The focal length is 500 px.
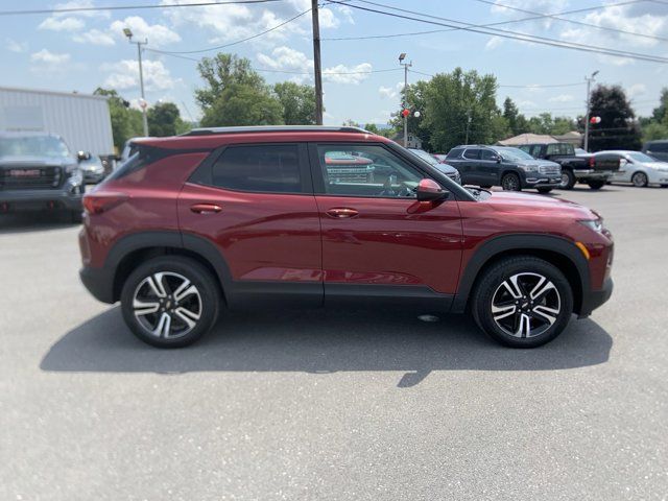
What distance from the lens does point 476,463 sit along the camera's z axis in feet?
8.41

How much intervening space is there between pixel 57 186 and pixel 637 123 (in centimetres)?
7676

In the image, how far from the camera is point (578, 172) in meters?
19.8

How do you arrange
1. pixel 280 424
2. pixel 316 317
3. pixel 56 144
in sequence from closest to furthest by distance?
pixel 280 424, pixel 316 317, pixel 56 144

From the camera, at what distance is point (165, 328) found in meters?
3.95

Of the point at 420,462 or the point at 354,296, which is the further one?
the point at 354,296

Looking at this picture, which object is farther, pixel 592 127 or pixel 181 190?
pixel 592 127

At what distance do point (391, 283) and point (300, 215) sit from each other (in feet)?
2.87

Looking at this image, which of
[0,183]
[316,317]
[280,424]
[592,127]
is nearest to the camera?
[280,424]

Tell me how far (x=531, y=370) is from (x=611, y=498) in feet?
4.48

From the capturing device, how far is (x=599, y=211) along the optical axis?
42.5ft

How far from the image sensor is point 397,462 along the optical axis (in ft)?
8.45

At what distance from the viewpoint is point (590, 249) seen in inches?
152

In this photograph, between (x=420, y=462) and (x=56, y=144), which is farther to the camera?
(x=56, y=144)

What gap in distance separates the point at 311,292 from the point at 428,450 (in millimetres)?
1594

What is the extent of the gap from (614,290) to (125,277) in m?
5.05

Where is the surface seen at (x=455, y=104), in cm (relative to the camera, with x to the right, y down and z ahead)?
(1899, -2273, 7862)

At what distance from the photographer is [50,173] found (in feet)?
33.1

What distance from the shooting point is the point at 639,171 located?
851 inches

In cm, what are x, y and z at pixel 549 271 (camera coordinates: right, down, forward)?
(166, 16, 387)

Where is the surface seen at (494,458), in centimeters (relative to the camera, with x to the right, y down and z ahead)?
(83, 108, 261)

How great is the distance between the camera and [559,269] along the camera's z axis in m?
4.02

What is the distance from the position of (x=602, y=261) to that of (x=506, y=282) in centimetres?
76
